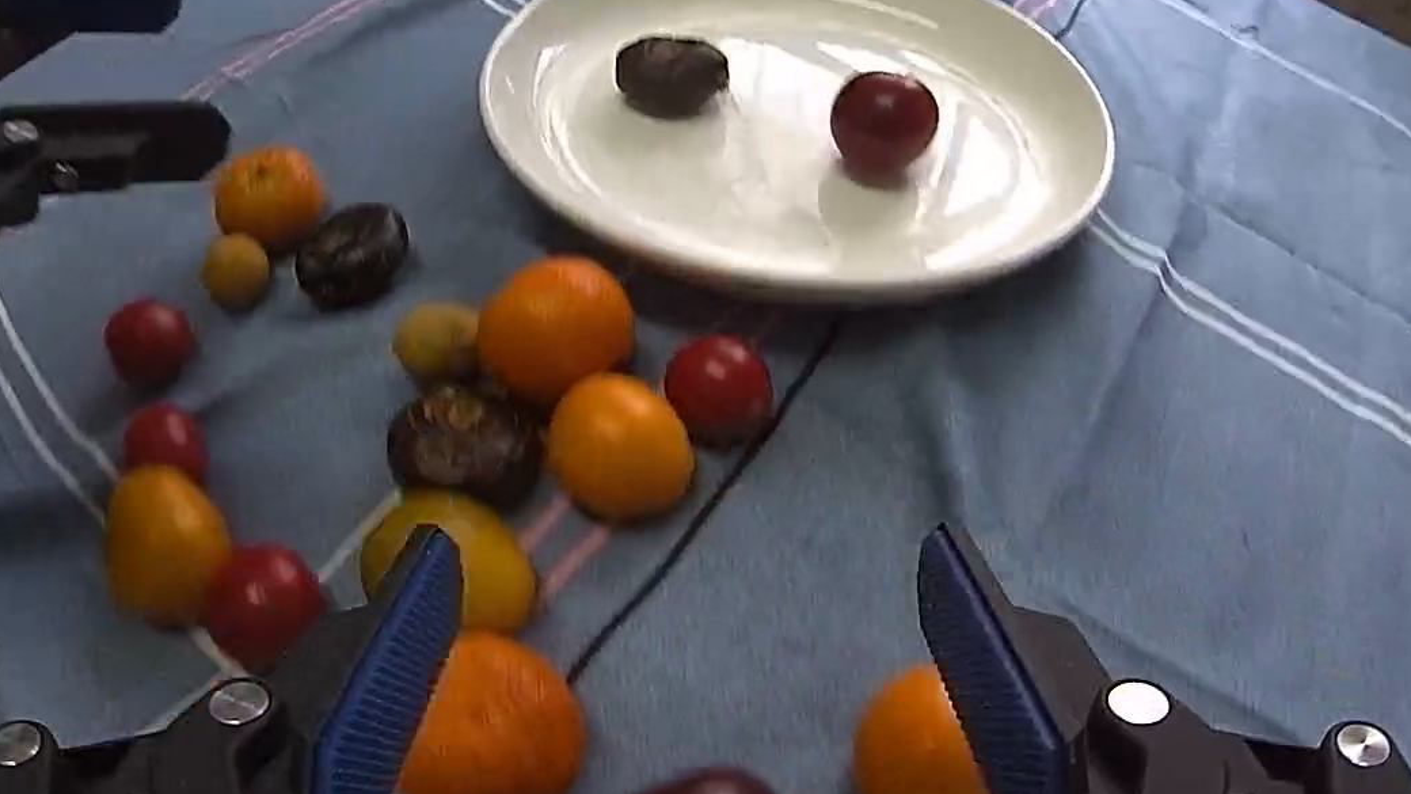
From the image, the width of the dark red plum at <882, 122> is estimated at 3.9 cm.
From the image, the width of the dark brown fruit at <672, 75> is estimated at 4.6 cm.
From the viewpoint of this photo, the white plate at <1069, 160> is 30.3 cm away.
